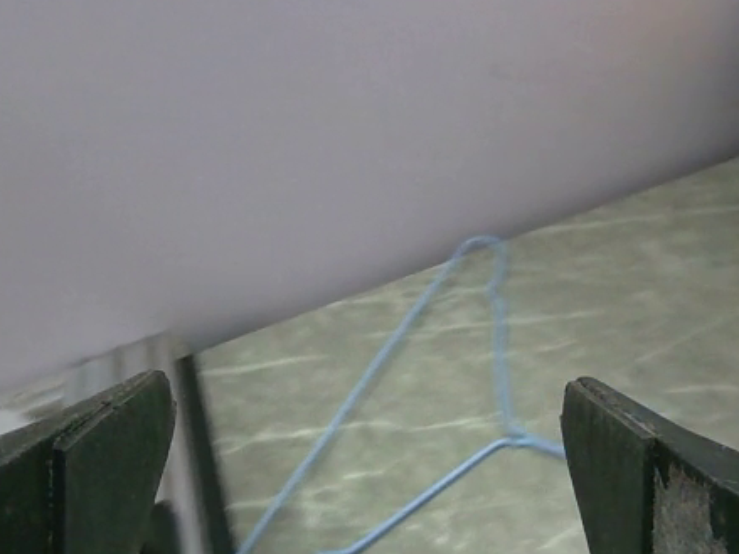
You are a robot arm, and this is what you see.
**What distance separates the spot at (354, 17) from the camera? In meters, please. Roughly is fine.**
0.51 m

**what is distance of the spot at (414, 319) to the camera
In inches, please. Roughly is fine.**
22 in

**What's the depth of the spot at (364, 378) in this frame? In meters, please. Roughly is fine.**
0.51 m

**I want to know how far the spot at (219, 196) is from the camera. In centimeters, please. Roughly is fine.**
55 cm

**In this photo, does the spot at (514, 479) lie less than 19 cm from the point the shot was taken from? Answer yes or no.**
no

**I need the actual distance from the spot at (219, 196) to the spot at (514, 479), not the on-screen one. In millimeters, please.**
321 mm

